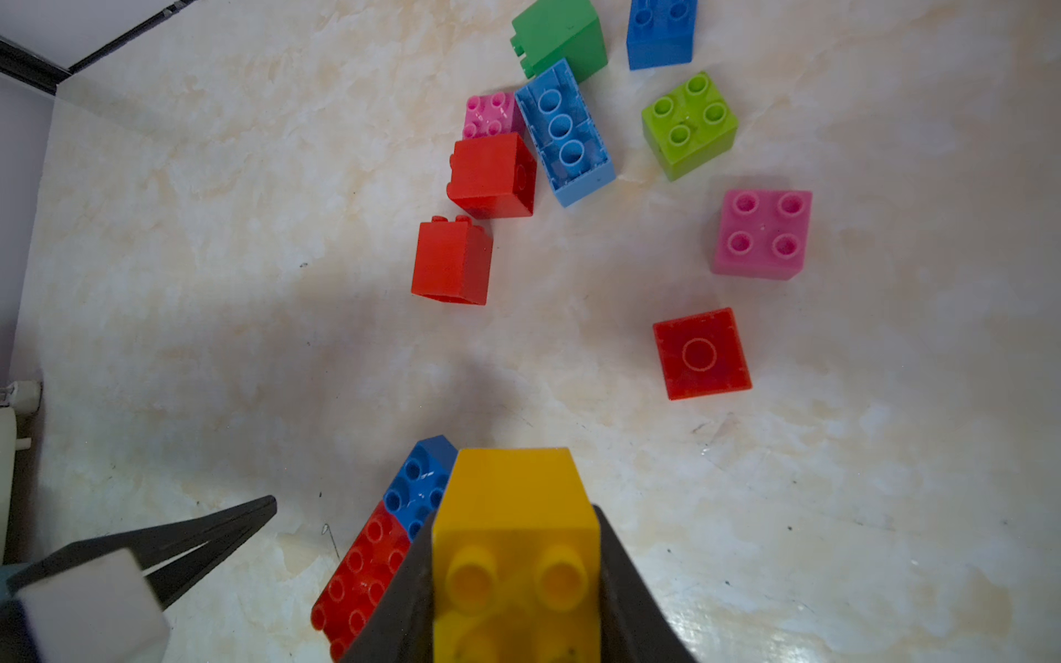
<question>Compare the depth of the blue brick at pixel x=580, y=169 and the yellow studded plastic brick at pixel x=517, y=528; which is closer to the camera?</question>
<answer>The yellow studded plastic brick is in front.</answer>
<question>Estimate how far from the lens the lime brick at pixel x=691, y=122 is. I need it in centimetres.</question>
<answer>Approximately 17.3 cm.</answer>
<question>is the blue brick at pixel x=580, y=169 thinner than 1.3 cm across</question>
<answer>no</answer>
